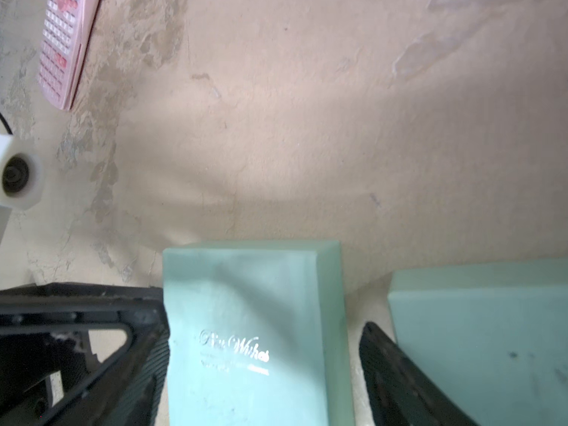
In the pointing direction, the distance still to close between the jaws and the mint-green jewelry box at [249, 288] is 2.1cm.
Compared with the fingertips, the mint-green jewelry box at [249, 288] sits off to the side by 0.6cm left.
